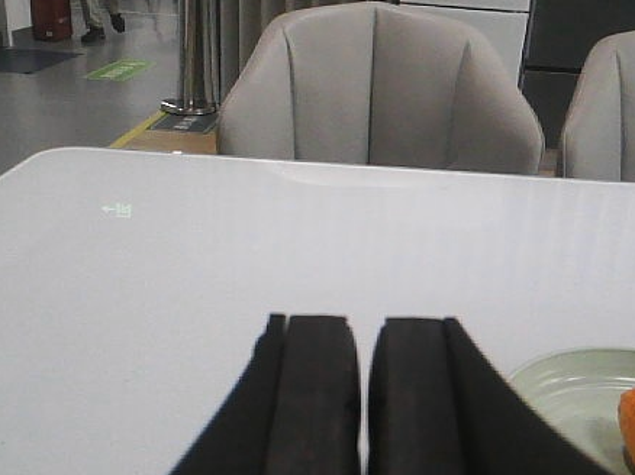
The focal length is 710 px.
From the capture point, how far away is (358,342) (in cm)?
50.1

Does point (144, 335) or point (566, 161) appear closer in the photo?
point (144, 335)

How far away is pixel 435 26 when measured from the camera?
3.657 feet

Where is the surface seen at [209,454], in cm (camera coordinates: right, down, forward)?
(-1.2, 2.3, 8.0)

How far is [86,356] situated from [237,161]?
0.43m

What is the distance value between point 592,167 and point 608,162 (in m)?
0.04

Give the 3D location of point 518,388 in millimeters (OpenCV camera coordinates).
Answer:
(116, 88, 411)

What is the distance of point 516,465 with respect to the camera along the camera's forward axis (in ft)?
0.24

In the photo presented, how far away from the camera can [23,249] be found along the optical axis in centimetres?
61.9

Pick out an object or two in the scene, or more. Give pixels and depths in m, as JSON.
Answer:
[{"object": "plate", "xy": [569, 388], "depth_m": 0.429}]

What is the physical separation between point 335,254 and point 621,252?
272mm

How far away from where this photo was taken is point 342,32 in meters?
1.12

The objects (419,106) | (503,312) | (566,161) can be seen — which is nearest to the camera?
(503,312)

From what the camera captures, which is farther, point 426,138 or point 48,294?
point 426,138

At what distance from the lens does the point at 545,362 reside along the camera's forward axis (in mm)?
431

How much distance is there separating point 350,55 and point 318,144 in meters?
0.15

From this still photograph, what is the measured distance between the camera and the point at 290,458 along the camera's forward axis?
3.18 inches

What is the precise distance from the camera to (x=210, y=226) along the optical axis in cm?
68.2
